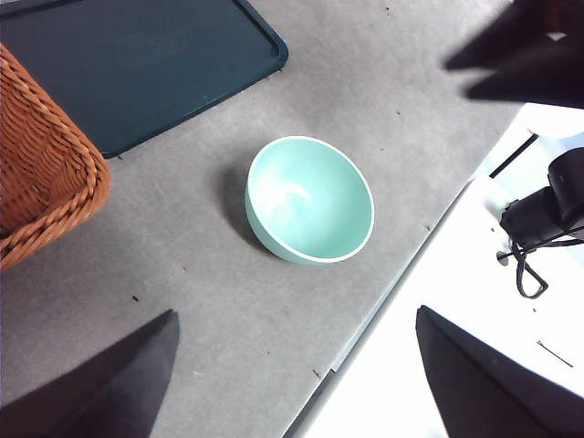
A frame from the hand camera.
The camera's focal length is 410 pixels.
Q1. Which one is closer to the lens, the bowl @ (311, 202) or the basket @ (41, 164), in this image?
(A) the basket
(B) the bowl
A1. (A)

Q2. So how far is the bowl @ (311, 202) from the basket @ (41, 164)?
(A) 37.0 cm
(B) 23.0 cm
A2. (B)

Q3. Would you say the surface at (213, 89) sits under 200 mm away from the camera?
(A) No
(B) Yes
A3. (A)

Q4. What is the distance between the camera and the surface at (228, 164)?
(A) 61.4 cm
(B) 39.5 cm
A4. (B)

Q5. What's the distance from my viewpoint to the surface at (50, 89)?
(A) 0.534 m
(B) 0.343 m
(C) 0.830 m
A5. (B)

